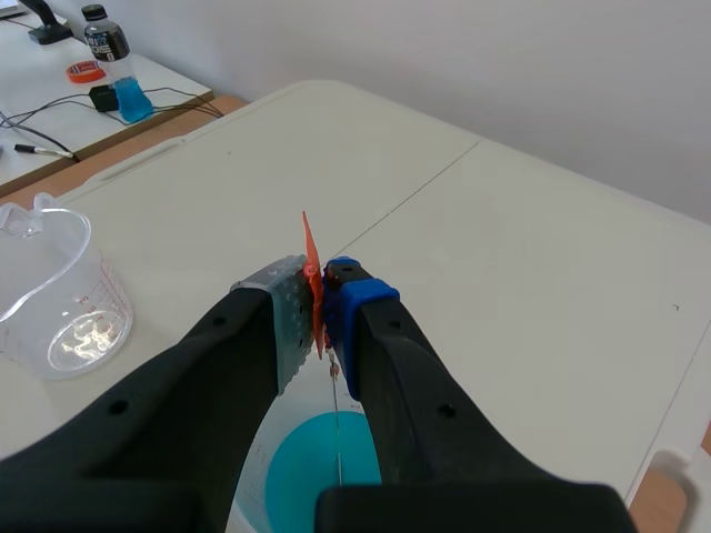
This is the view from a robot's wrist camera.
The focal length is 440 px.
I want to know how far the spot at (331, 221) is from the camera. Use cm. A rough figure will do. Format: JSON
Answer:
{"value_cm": 41}
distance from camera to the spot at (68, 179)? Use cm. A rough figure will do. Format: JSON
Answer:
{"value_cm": 83}
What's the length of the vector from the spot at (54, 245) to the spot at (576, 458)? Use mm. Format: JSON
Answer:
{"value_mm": 368}
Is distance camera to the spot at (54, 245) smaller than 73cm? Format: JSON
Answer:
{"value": true}
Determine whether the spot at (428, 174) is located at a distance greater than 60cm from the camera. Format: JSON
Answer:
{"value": false}
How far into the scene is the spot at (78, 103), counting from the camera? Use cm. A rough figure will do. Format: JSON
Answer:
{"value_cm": 100}
